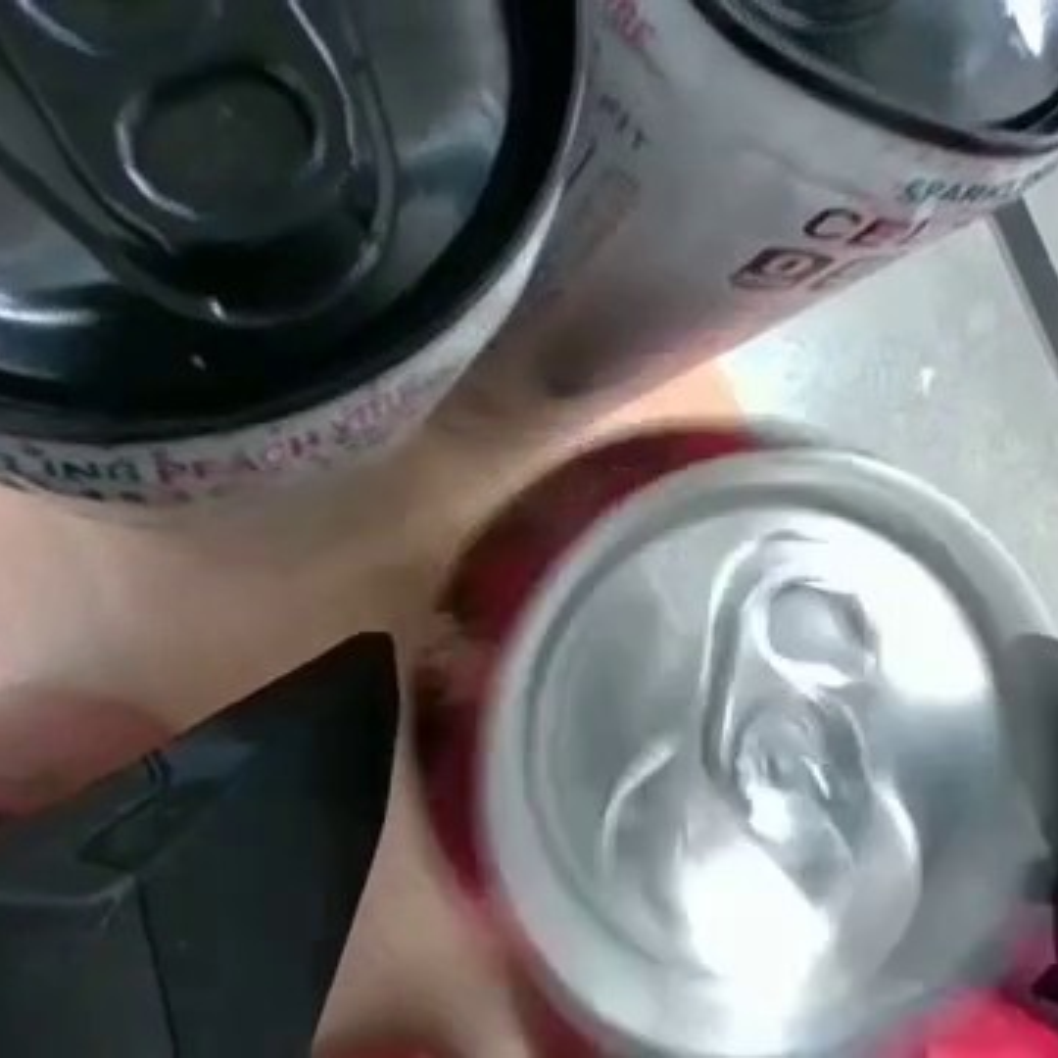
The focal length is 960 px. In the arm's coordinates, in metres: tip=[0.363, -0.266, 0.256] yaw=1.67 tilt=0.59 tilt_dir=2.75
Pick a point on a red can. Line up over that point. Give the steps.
Red can: at (762, 733)
Where the gripper would land: (725, 684)
Gap right in the picture ≈ -0.010 m, after correcting for the viewing angle (in raw pixels, the point is right of the landing spot)
Gap up in the picture ≈ -0.003 m
Picture right, in the arm's axes = (cos(yaw), sin(yaw)) = (cos(1.67), sin(1.67)) = (-0.099, 0.995)
Picture up, in the arm's axes = (-sin(yaw), cos(yaw)) = (-0.995, -0.099)
Move = gap right × picture right + gap up × picture up = -0.010 × (-0.099, 0.995) + (-0.003) × (-0.995, -0.099) = (0.004, -0.010) m
New position = tip + move = (0.363, -0.266) + (0.004, -0.010) = (0.367, -0.276) m
Length of the move = √(0.004² + (-0.010)²) = 0.011 m
Lined up to begin with (within 0.02 m)? 0.011 < 0.02, so yes
